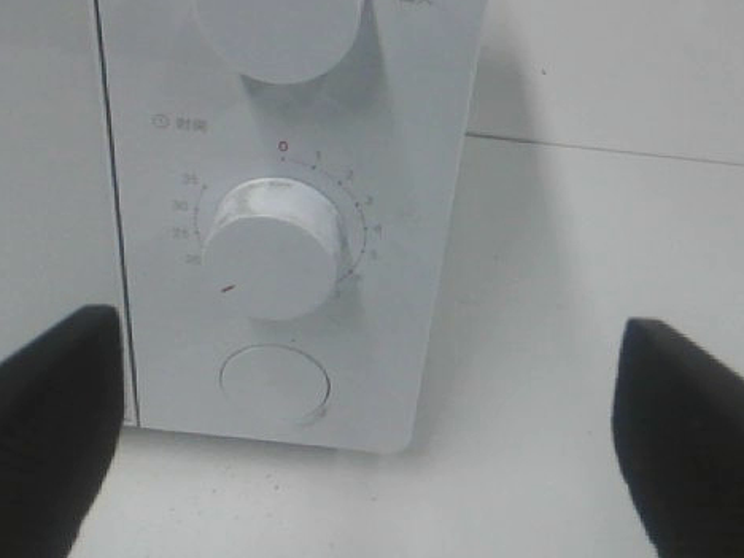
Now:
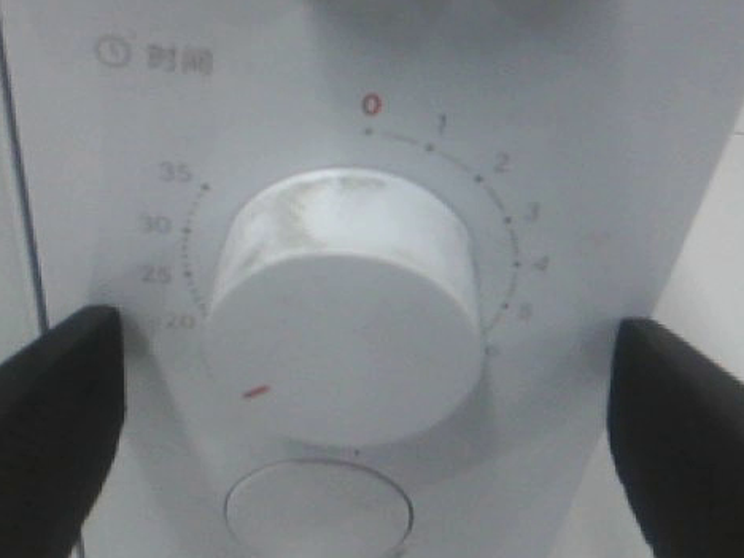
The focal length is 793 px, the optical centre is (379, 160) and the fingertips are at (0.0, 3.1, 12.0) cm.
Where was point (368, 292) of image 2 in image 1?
[277, 236]
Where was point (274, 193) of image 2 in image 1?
[238, 189]
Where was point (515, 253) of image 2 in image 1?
[364, 222]
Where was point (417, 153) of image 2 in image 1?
[307, 170]
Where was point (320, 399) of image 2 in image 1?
[260, 293]
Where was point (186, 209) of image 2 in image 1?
[196, 198]
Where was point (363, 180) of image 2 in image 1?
[281, 183]
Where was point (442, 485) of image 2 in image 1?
[345, 366]
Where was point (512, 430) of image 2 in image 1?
[378, 325]
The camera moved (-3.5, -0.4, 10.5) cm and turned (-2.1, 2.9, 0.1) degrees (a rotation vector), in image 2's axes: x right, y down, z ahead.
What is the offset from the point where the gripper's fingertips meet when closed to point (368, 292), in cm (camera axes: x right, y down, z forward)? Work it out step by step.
Same point in image 1: (277, 236)
Lens distortion: small
With the camera's turn undone = (277, 236) rotated by (2.1, -2.9, -0.1) degrees = (236, 207)
Disparity in x = 236 - 368 = -132 px
Pixels from centre = 236 - 379 = -143 px
Depth = (focal length · move right - pixels from centre · move ahead) / disparity = (793 · (-3.5) - (-143) · 10.5) / (-132) = (-2775.5 - (-1501.5)) / (-132) = -1274 / (-132) = 9.7 cm
Right of the camera = (x - centre x) · depth / focal length = (368 - 379) · 9.7 / 793 = -0.1 cm
Down from the camera = (y - centre y) · depth / focal length = (292 - 160) · 9.7 / 793 = 1.6 cm
From the fingertips = (right, down, depth) - fingertips = (-0.1, 1.6, 9.7) - (0.0, 3.1, 12.0) = (-0.1, -1.5, -2.3) cm
Between the fingers? no
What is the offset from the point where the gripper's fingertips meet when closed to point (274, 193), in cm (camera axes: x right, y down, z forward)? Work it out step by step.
Same point in image 1: (238, 189)
Lens distortion: small
With the camera's turn undone = (238, 189) rotated by (2.1, -2.9, -0.1) degrees = (196, 160)
Disparity in x = 196 - 274 = -78 px
Pixels from centre = 196 - 379 = -183 px
Depth = (focal length · move right - pixels from centre · move ahead) / disparity = (793 · (-3.5) - (-183) · 10.5) / (-78) = (-2775.5 - (-1921.5)) / (-78) = -854 / (-78) = 10.9 cm
Right of the camera = (x - centre x) · depth / focal length = (274 - 379) · 10.9 / 793 = -1.4 cm
Down from the camera = (y - centre y) · depth / focal length = (193 - 160) · 10.9 / 793 = 0.5 cm
From the fingertips = (right, down, depth) - fingertips = (-1.4, 0.5, 10.9) - (0.0, 3.1, 12.0) = (-1.4, -2.6, -1.1) cm
Between the fingers? no
